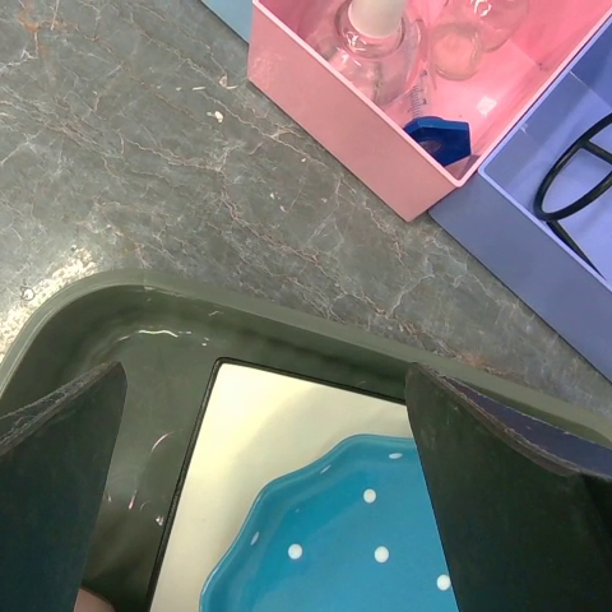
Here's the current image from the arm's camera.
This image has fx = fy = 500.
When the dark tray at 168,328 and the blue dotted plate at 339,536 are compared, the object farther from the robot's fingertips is the dark tray.
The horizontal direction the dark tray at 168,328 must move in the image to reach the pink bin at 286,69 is right.
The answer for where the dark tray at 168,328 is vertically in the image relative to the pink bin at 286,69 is down.
